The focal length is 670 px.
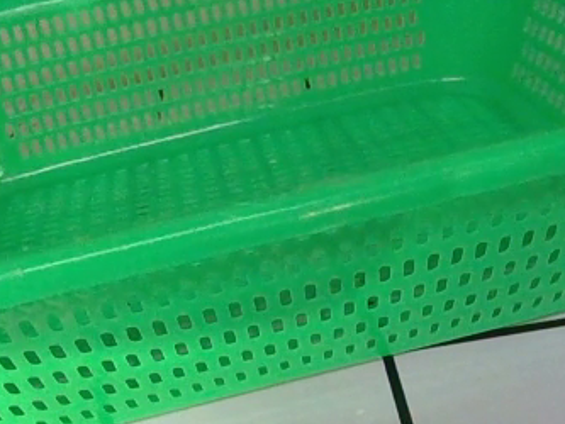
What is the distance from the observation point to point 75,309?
0.175 m

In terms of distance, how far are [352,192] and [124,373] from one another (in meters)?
0.095

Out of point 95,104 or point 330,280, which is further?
point 95,104

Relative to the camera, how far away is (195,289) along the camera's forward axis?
181 mm

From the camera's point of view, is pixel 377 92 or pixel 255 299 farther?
pixel 377 92

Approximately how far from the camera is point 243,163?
1.178 ft

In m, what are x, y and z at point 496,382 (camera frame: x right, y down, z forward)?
(0.072, 0.057, 0.223)

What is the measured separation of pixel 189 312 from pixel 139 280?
0.067 ft

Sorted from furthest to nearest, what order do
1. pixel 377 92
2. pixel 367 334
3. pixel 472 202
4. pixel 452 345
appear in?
pixel 377 92 → pixel 452 345 → pixel 367 334 → pixel 472 202

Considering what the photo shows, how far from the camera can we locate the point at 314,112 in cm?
38.9

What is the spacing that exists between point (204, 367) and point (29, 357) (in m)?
0.054

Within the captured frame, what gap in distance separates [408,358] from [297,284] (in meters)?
0.071

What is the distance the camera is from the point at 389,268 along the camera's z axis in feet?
0.632

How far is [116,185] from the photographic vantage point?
359 mm

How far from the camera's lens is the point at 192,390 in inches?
8.62

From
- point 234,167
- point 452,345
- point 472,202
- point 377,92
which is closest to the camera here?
point 472,202

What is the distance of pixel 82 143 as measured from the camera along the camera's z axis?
378 millimetres

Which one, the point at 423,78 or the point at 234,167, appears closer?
the point at 234,167

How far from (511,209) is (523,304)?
5.6 cm

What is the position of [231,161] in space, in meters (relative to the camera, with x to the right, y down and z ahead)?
(-0.027, -0.026, 0.362)

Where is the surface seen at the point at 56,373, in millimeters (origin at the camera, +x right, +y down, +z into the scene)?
(-67, 48, 194)

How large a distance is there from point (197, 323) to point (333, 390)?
2.53 inches

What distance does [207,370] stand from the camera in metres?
0.211
